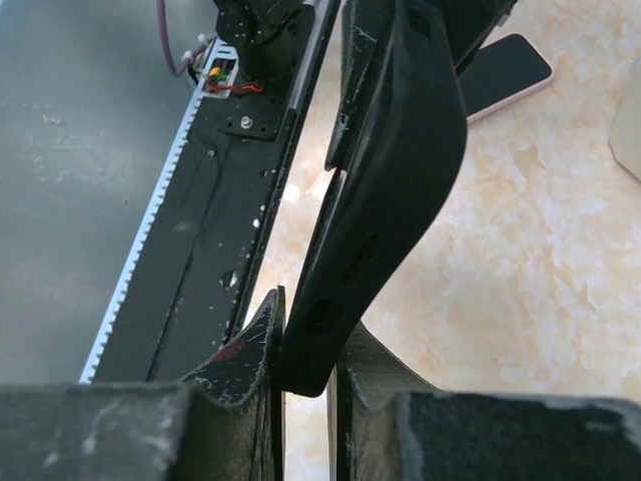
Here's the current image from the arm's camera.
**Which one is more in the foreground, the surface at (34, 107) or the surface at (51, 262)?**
surface at (51, 262)

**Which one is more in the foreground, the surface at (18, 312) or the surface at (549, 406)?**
surface at (549, 406)

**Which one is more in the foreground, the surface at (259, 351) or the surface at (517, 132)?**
surface at (259, 351)

